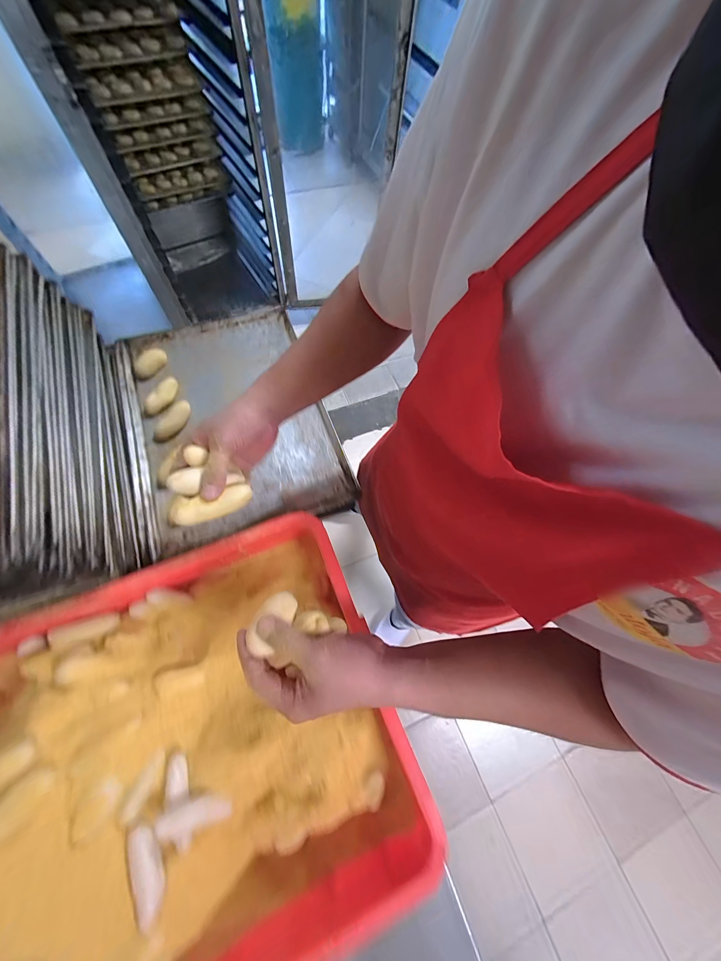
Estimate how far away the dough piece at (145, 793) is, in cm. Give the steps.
Endpoints: (166, 757), (119, 823)
Real size ≈ 8.8 cm
Size in the image = √((166 − 119)² + (823 − 757)²) = 81 px
Focal length ≈ 320 px
Depth = focal length × real size / size in the image = 320 × 8.8 / 81 = 34.8 cm
